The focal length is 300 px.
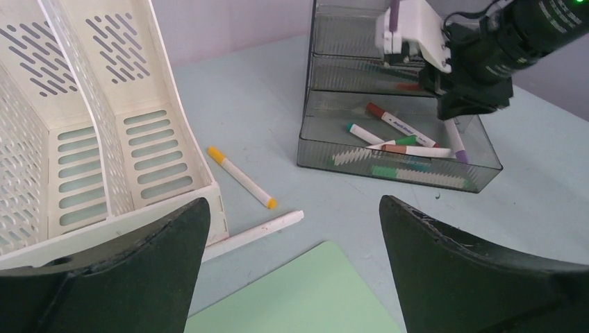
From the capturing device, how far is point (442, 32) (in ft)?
0.989

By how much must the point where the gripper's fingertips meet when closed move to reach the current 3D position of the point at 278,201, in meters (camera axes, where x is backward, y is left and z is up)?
(-0.201, 0.019, -0.022)

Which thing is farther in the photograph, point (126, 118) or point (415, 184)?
point (126, 118)

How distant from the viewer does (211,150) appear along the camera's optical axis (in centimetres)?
38.7

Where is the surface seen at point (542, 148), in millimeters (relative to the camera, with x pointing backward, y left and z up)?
(-447, -374, 28)

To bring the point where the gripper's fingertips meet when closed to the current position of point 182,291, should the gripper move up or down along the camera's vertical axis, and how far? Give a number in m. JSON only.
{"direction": "down", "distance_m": 0.030}

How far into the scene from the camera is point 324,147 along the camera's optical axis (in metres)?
0.355

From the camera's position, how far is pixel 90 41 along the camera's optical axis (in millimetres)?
347

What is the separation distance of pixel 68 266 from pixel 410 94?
42.7cm

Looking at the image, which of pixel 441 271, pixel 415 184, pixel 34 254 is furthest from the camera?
pixel 415 184

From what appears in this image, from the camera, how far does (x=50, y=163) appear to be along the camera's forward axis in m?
0.355

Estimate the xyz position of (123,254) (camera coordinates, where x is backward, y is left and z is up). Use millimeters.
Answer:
(-79, 46, -23)

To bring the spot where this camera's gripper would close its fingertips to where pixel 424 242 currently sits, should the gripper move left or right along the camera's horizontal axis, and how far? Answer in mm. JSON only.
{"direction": "right", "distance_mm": 44}

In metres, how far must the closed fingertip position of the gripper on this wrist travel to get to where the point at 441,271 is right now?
0.078

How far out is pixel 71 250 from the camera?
8.47 inches

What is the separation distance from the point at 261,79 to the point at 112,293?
484 mm

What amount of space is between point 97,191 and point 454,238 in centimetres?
36.8

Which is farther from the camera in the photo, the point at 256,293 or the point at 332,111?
the point at 332,111

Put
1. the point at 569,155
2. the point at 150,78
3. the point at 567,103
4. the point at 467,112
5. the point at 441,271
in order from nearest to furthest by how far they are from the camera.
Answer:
the point at 441,271 < the point at 467,112 < the point at 150,78 < the point at 569,155 < the point at 567,103

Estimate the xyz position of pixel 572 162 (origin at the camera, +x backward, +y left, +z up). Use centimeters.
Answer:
(-43.1, -40.3, 0.7)

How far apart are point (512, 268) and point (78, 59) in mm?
364

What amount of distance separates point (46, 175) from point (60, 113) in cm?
9.6

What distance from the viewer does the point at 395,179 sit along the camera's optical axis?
1.249ft

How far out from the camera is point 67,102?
1.254 feet

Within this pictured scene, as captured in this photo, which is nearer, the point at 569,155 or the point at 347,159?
the point at 347,159

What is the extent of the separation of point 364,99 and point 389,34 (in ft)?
0.517

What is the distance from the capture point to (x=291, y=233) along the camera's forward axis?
323mm
